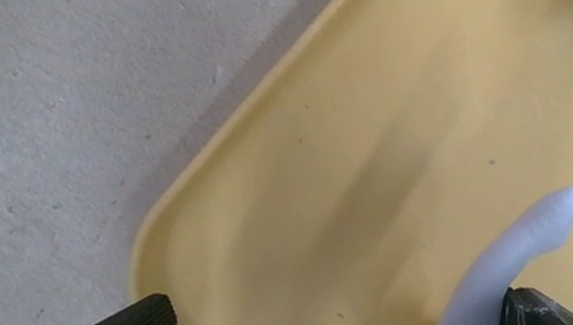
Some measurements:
Tell me how far into the scene the spot at pixel column 466, row 107 sits, measured from the camera. -> 18.1 centimeters.
For the log: distance between the spot at pixel column 466, row 107 and the spot at pixel column 153, row 186? -> 9.3 centimeters.
Find the depth of the spot at pixel column 112, row 239. -> 18.5 centimeters.
